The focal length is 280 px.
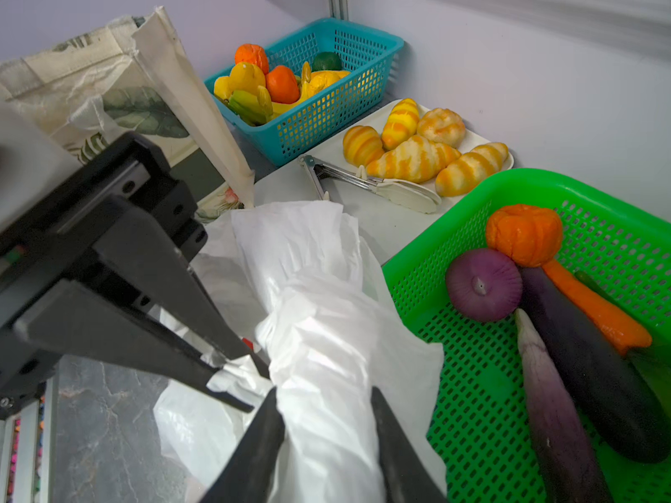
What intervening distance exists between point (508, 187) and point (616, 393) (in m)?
0.199

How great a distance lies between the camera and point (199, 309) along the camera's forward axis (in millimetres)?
108

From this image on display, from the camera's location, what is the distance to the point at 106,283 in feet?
0.332

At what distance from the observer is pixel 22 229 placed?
9.1 cm

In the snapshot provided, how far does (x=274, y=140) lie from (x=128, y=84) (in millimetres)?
233

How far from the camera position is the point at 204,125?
1.173ft

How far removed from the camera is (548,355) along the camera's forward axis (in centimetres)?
28.6

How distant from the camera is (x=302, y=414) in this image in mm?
77

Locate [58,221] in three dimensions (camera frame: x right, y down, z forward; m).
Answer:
(-0.101, -0.010, 0.098)

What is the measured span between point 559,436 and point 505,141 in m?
0.396

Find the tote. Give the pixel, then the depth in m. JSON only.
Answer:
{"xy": [112, 99], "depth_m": 0.260}

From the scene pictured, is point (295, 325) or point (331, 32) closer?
point (295, 325)

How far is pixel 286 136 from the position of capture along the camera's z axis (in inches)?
19.10

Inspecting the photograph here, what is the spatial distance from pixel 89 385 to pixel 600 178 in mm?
722

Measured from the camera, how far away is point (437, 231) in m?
0.301

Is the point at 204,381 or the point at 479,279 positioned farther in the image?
the point at 479,279

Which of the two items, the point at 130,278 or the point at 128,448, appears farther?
the point at 128,448

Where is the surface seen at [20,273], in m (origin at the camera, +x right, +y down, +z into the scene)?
(-0.101, 0.006, 0.086)

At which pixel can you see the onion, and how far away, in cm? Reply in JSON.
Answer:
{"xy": [482, 285], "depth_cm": 29.9}
